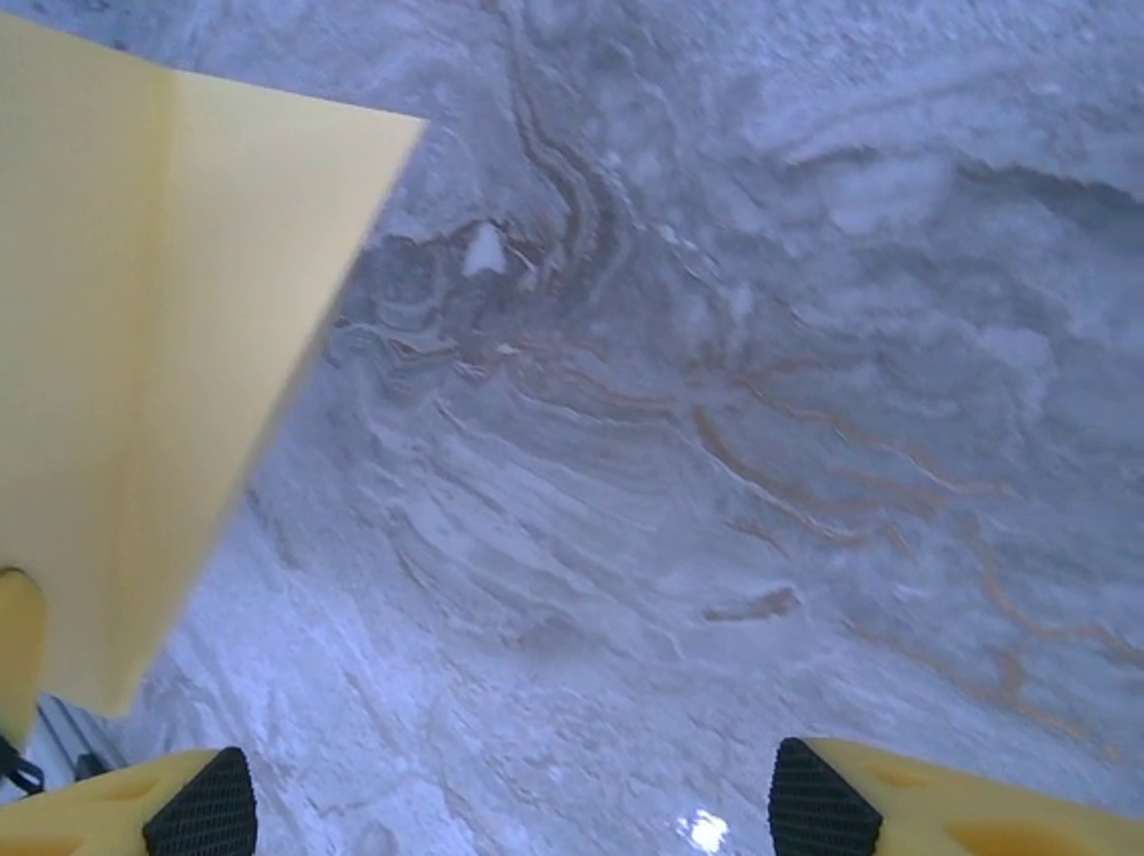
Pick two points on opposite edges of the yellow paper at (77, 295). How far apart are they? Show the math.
Real size ≈ 12.5 cm
Opposite edges: (7, 565), (140, 60)
Apparent size = √((140 − 7)² + (565 − 60)²) = 522 px
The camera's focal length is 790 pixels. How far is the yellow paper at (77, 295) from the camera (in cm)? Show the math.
Depth = focal length × real size / apparent size = 790 × 12.5 / 522 = 18.9 cm
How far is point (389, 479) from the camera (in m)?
0.297
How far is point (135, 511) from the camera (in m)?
0.213
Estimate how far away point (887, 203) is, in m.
0.161
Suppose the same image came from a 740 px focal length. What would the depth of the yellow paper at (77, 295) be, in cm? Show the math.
Depth = focal length × real size / apparent size = 740 × 12.5 / 522 = 17.7 cm
